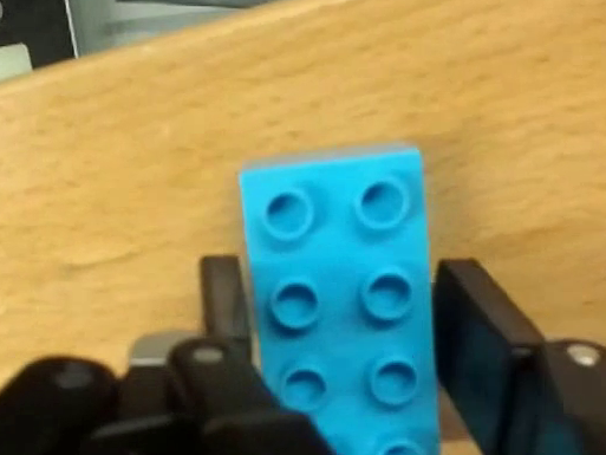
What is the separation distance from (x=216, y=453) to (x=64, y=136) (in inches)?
4.57

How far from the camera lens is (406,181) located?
16.5 centimetres

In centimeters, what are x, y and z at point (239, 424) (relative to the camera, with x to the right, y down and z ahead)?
(-0.7, 2.3, 9.9)

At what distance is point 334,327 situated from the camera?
16.5cm

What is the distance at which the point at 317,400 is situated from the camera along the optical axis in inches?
6.50

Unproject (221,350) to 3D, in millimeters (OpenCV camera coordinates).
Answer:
(-12, 18, 125)

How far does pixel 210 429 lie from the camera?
0.326 ft

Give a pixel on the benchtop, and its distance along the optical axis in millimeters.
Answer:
(44,201), 195 millimeters

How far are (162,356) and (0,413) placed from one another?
0.037 metres

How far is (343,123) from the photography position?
0.638 ft

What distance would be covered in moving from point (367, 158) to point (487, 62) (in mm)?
46

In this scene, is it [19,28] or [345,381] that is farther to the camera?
[19,28]

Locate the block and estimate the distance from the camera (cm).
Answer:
[341,245], 16.4 cm

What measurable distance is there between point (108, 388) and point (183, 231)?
8.6cm

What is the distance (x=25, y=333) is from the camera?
7.84 inches

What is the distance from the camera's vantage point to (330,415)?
167mm

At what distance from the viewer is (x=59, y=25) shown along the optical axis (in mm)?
322

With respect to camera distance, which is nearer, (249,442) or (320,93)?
(249,442)

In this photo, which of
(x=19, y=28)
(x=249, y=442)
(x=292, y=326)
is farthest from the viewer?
(x=19, y=28)
